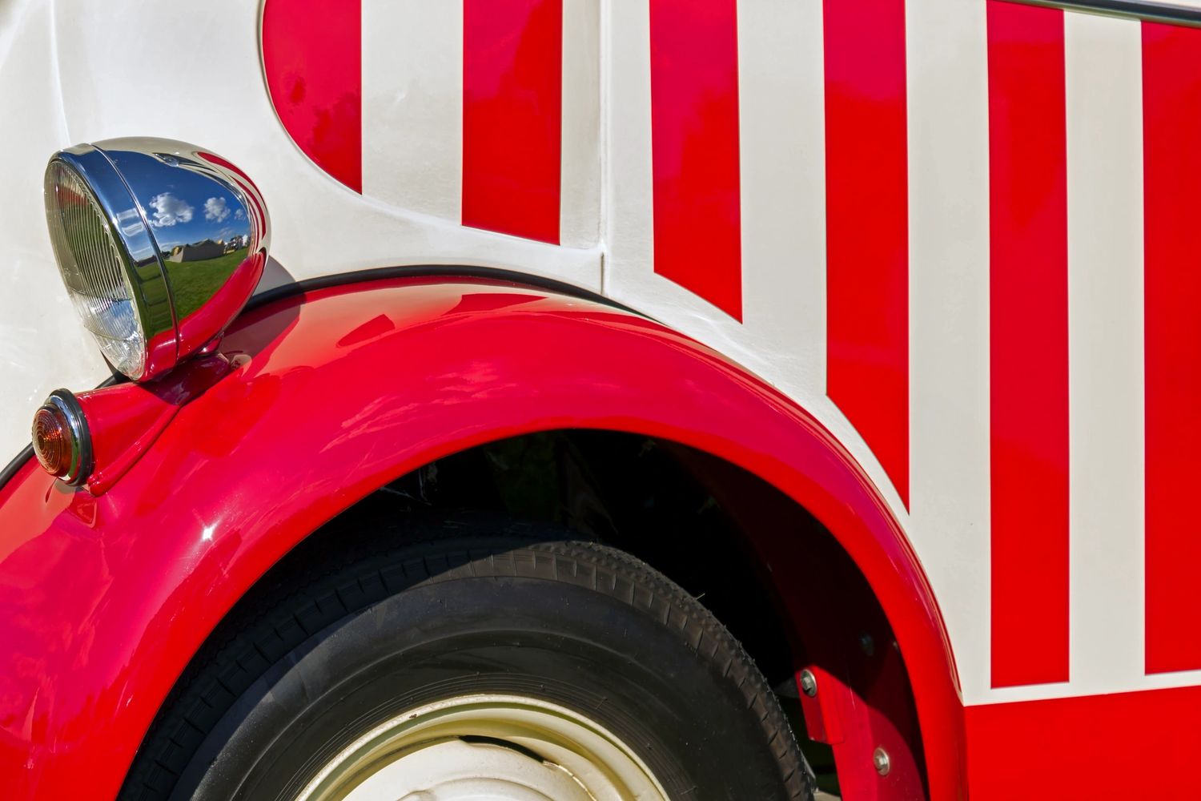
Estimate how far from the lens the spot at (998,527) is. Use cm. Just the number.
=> 205.5
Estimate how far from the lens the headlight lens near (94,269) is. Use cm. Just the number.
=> 164.2
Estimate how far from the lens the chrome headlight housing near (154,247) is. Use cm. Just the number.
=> 157.5
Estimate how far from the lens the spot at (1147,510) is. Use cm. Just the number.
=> 211.1
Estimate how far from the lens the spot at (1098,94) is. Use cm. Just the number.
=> 205.7
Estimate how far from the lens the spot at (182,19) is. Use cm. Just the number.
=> 178.0
